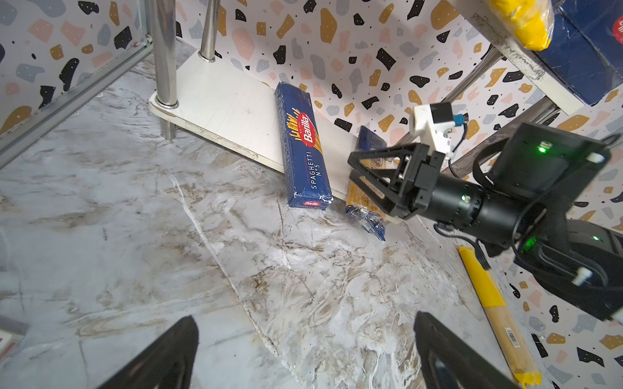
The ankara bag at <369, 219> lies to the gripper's right.
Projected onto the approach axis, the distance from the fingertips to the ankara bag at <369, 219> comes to 27.1 centimetres.
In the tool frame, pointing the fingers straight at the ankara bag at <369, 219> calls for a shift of 11.3 centimetres right and 10.7 centimetres down.
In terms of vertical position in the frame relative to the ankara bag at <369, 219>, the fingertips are further down.
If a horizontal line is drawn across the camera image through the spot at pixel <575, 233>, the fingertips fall below it.
